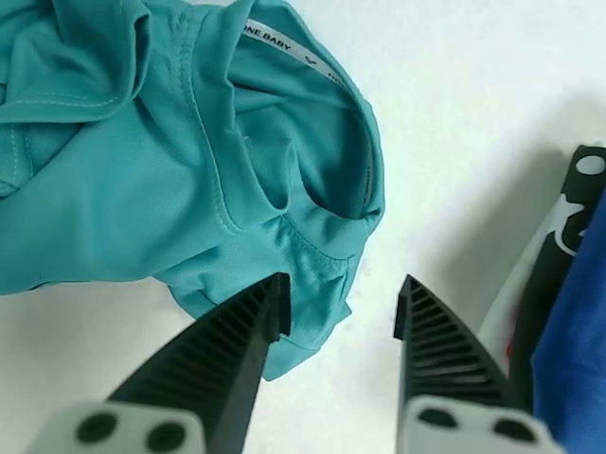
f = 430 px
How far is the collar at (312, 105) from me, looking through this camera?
Roughly 20.9 centimeters.

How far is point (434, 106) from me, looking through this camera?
Roughly 21.1 centimeters.

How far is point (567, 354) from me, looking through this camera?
Roughly 16.1 centimeters.

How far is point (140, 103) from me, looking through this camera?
Roughly 19.0 centimeters.

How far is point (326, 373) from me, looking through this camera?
Roughly 23.4 centimeters.

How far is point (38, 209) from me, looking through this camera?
Roughly 17.8 centimeters.

